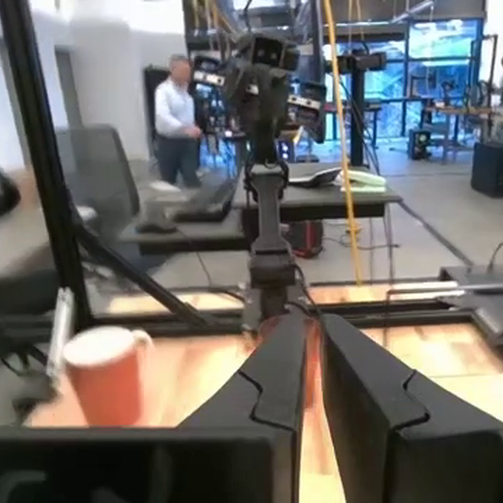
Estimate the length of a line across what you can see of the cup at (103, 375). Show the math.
True span ≈ 9.6 cm
Edges: (66, 371), (141, 380)
Apparent span = √((141 - 66)² + (380 - 371)²) = 76 px
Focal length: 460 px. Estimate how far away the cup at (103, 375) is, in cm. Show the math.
Distance from the camera = focal length × true span / apparent span = 460 × 9.6 / 76 = 58.1 cm
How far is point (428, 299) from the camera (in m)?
0.914
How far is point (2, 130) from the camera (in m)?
4.760
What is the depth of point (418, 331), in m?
0.832
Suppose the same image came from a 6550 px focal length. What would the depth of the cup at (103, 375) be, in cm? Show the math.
Distance from the camera = focal length × true span / apparent span = 6550 × 9.6 / 76 = 827.4 cm
